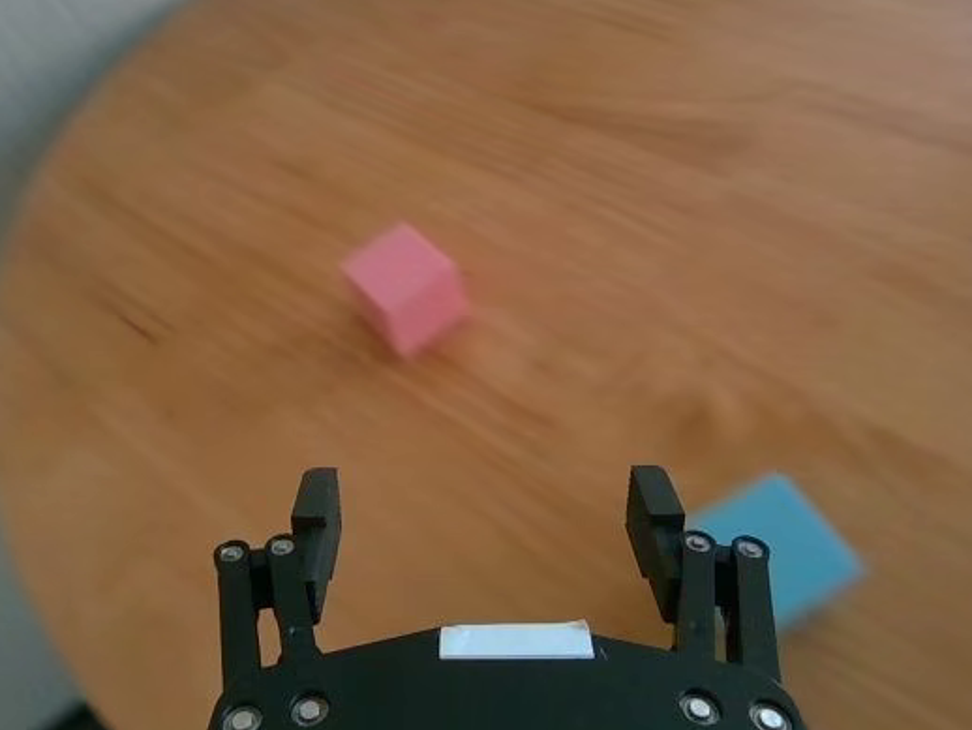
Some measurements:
the pink block located at (408, 289) camera range: 25.5 centimeters
width across the pink block located at (408, 289): 3.5 centimeters
